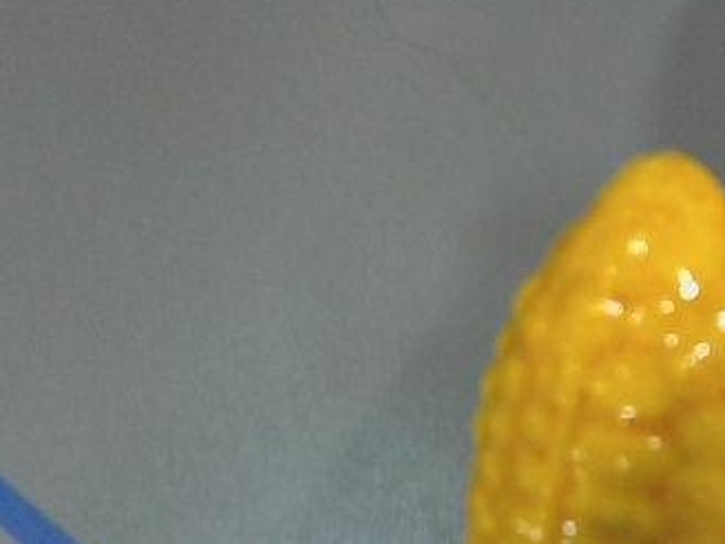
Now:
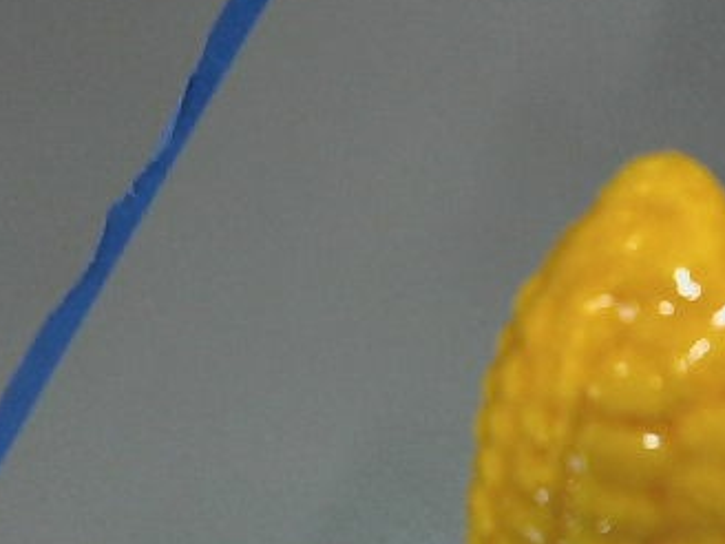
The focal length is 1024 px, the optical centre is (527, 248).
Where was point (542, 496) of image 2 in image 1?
moved
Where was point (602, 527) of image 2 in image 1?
moved
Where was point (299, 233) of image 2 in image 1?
out of view
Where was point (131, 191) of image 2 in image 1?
out of view
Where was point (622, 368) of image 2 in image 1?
moved
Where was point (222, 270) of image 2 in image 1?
out of view
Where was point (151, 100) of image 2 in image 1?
out of view
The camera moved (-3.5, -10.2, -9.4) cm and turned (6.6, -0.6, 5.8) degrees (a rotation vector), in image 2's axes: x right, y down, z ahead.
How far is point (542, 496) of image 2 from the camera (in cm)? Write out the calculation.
In image 1: it moved, so can't triangulate
Estimated depth ≈ 18.7 cm
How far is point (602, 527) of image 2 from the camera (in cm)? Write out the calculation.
In image 1: it moved, so can't triangulate
Estimated depth ≈ 18.2 cm
